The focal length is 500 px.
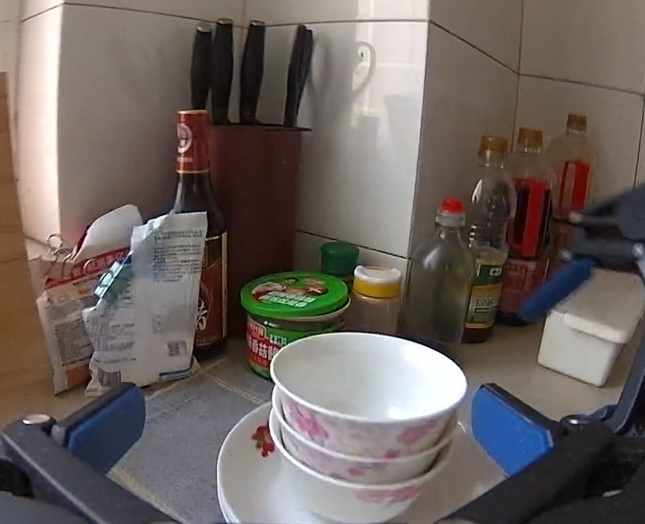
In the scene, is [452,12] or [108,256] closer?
[108,256]

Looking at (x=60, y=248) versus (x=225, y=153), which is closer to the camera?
(x=60, y=248)

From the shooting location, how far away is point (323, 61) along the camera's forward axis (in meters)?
0.52

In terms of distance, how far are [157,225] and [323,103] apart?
0.24 metres

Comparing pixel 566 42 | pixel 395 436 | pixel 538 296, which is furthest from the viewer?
pixel 566 42

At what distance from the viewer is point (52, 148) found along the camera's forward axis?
42.0 cm

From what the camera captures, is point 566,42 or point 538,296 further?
point 566,42

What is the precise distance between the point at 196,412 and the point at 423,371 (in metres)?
0.20

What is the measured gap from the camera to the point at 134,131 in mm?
481

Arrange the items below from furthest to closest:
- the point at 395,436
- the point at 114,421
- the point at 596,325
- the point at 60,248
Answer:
1. the point at 596,325
2. the point at 60,248
3. the point at 395,436
4. the point at 114,421

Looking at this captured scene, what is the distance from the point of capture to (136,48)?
45.6 cm

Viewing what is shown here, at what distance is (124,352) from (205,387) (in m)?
0.08

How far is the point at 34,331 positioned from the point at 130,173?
0.715ft

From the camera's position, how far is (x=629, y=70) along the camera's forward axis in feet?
2.30

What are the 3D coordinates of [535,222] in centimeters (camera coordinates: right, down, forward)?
(26.8, -5.0, 58.5)

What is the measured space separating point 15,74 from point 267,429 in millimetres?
448

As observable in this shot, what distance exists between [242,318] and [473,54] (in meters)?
0.41

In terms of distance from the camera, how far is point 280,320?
43.3 cm

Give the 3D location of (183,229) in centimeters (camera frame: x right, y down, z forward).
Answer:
(-12.1, -2.8, 42.3)

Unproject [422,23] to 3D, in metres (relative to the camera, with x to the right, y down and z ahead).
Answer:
(0.099, -0.234, 0.442)

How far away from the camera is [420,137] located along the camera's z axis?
18.77 inches

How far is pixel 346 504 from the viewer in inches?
9.13

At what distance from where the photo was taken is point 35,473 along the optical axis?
0.229 feet
